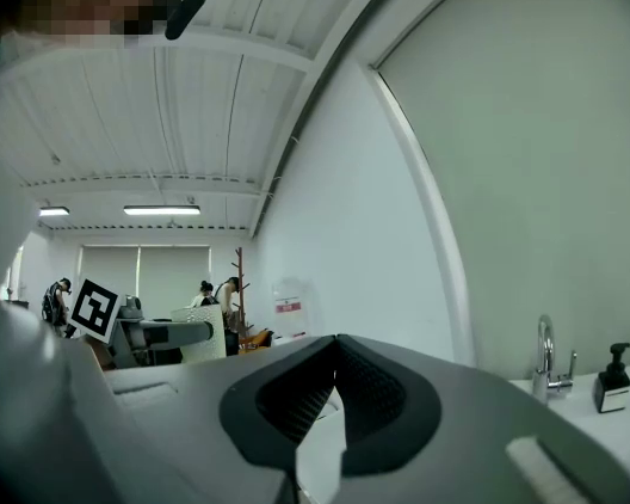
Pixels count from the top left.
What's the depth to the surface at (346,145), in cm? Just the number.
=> 94.0
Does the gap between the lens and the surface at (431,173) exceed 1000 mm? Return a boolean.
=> false
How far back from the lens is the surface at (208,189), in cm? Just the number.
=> 228.8
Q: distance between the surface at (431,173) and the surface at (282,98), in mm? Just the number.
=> 1503
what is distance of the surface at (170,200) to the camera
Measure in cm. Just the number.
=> 254.8
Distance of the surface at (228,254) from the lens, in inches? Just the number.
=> 163.2
